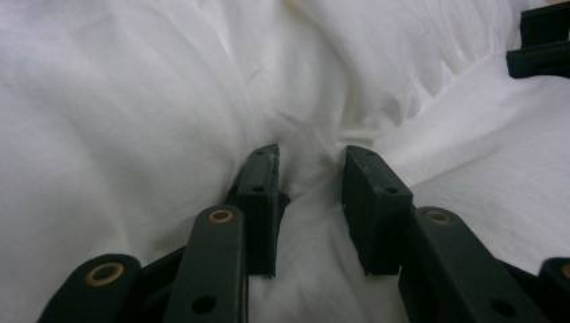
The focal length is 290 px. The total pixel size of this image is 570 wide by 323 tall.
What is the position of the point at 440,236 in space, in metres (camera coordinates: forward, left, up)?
(0.064, -0.035, -0.017)

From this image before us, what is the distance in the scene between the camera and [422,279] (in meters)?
0.07

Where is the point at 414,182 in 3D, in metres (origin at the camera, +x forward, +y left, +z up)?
(0.156, -0.071, -0.011)

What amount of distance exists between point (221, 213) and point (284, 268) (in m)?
0.04

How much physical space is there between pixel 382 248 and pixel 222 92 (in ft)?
0.27

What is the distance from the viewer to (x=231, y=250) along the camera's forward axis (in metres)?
0.06

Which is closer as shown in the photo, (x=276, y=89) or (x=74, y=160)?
(x=74, y=160)

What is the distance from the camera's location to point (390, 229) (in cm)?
8.0

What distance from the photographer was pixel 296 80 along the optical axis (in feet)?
0.45

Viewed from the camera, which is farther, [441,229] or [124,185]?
[124,185]

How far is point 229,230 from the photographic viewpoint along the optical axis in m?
0.07

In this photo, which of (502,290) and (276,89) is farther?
(276,89)

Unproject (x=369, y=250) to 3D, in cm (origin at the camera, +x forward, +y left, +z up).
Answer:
(8.3, -2.4, -2.6)

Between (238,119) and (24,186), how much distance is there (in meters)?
0.07

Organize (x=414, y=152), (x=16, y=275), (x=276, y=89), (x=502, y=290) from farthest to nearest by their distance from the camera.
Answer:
1. (x=414, y=152)
2. (x=276, y=89)
3. (x=16, y=275)
4. (x=502, y=290)

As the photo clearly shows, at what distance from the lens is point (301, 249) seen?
0.329ft

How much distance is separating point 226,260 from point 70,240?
0.191ft

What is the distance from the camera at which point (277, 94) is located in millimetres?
129

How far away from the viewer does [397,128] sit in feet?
0.56

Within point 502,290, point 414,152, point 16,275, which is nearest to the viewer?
point 502,290

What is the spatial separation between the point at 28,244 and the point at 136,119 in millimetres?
46

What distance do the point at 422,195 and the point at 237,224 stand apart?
0.369ft

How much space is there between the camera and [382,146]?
6.36 inches
